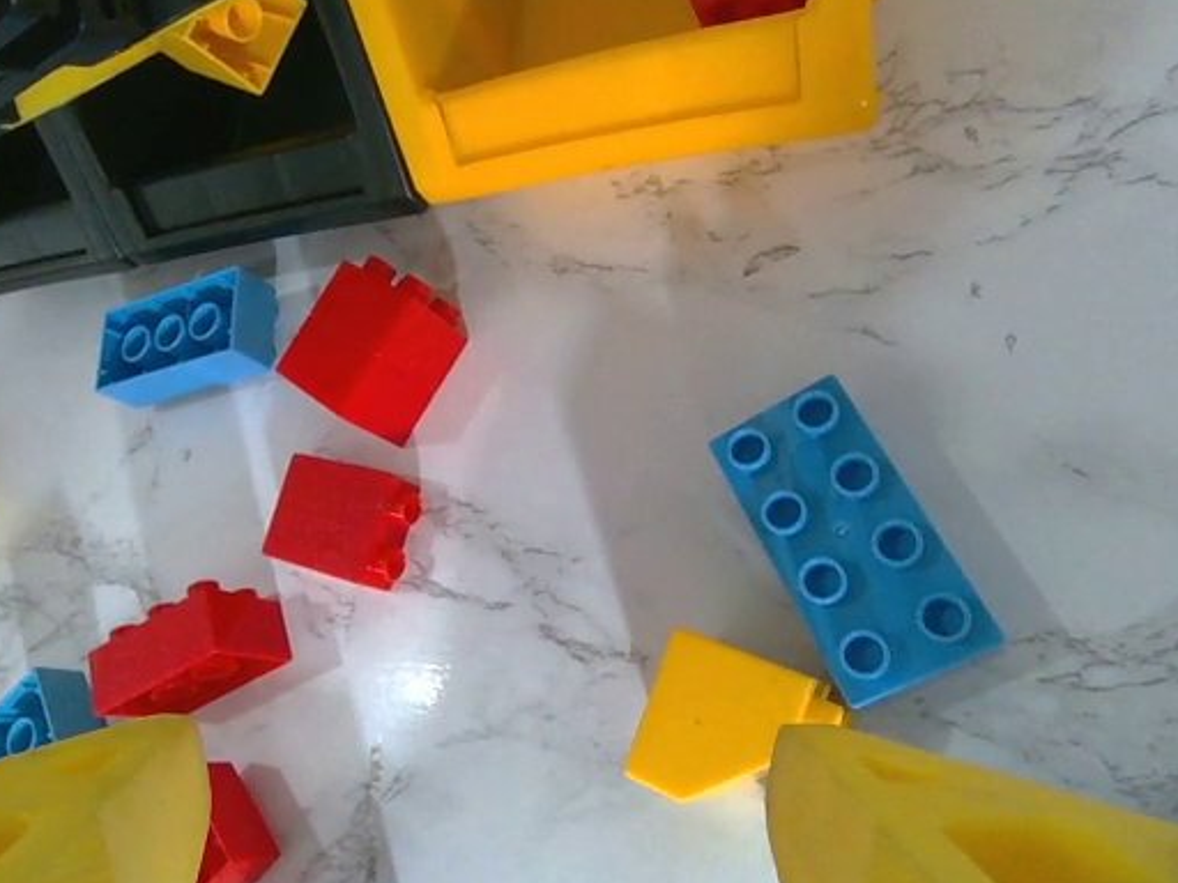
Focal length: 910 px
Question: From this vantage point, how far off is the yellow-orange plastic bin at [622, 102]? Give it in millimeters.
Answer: About 223 millimeters

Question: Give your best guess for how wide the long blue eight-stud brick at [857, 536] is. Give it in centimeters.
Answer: About 3.1 centimeters

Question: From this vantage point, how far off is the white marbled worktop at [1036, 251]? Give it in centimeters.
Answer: About 20.2 centimeters

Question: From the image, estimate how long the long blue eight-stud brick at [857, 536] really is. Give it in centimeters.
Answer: About 6.2 centimeters

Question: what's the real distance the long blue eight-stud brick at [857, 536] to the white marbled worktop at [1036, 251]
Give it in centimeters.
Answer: About 8.1 centimeters

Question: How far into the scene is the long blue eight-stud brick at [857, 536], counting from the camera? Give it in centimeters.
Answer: About 18.3 centimeters

